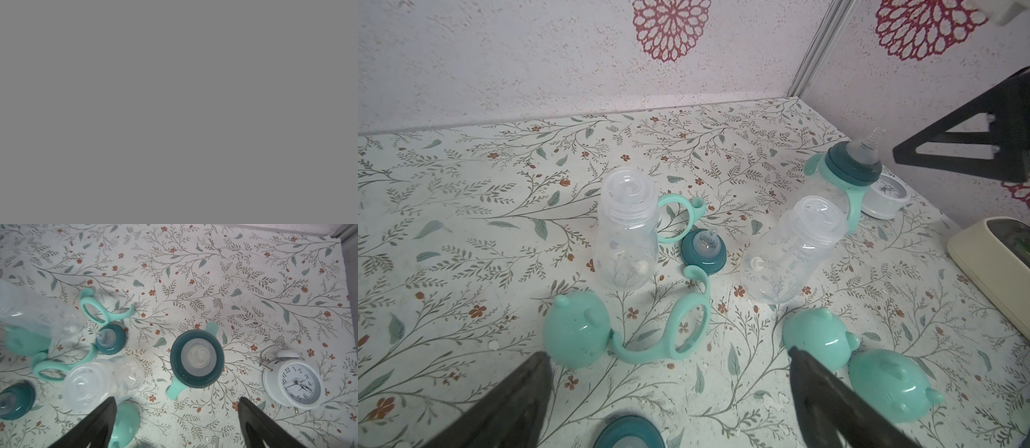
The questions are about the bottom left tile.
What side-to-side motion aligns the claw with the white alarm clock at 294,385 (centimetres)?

Right: 22.4 centimetres

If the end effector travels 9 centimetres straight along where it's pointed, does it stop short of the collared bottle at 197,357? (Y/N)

N

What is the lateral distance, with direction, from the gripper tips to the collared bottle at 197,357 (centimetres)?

Right: 2.1 centimetres

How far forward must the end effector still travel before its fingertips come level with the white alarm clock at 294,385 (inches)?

4.5 inches

